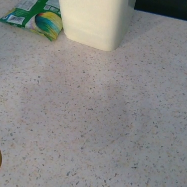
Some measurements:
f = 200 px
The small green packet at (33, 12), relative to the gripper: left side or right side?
Left, that's it.
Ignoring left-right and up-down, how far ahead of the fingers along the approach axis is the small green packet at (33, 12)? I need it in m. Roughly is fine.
0.35 m in the pointing direction.
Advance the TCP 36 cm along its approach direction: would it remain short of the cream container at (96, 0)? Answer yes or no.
No
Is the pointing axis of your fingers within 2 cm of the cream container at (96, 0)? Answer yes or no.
No
